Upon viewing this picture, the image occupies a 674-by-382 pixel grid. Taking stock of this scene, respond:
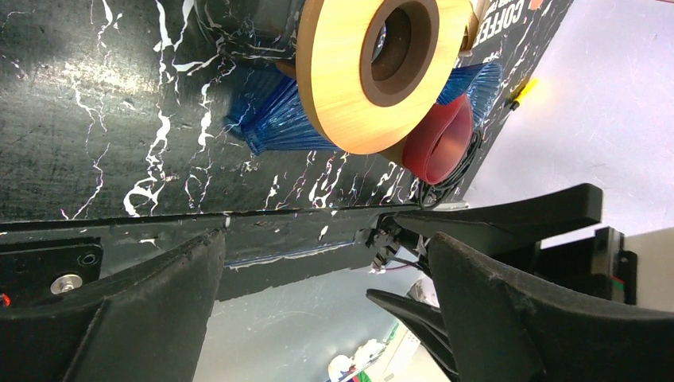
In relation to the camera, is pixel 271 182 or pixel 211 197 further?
pixel 271 182

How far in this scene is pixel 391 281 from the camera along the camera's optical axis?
78.2 centimetres

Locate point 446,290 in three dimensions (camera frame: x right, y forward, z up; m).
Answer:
(0.042, 0.126, -0.035)

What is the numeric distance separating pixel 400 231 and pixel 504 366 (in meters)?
0.57

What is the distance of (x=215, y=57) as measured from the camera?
26.1cm

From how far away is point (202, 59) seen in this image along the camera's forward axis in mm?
255

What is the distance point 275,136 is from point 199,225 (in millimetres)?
120

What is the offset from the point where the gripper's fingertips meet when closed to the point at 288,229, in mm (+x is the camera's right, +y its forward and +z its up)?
(-51, 287, -27)

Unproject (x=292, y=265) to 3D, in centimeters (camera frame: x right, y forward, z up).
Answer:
(-5.4, 47.6, -9.8)

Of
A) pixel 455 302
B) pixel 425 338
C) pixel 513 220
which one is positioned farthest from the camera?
pixel 425 338

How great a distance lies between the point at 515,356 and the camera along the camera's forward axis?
0.08 metres

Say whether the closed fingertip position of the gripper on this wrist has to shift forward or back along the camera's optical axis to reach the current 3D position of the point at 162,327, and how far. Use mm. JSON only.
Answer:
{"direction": "back", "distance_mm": 56}

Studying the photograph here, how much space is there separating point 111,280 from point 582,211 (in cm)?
20.9

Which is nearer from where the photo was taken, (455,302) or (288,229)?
(455,302)

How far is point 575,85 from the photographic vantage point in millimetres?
703

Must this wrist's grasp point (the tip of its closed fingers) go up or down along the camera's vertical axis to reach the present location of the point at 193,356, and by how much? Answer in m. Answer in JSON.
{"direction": "down", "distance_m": 0.037}

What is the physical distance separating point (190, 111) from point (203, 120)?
14mm

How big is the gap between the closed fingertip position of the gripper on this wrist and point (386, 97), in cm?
8.8

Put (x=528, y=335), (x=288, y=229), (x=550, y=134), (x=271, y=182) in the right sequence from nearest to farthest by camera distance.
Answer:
(x=528, y=335) → (x=271, y=182) → (x=288, y=229) → (x=550, y=134)

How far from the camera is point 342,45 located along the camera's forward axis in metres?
0.15

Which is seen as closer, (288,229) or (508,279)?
(508,279)

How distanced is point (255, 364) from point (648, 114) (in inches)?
32.75

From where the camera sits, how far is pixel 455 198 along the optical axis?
2.630ft

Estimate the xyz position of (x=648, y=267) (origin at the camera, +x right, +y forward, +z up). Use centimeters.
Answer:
(15.7, 16.7, -3.6)

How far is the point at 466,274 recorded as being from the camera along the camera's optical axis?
0.11 metres

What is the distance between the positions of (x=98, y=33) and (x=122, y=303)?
20.2 cm

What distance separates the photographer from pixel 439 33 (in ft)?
0.63
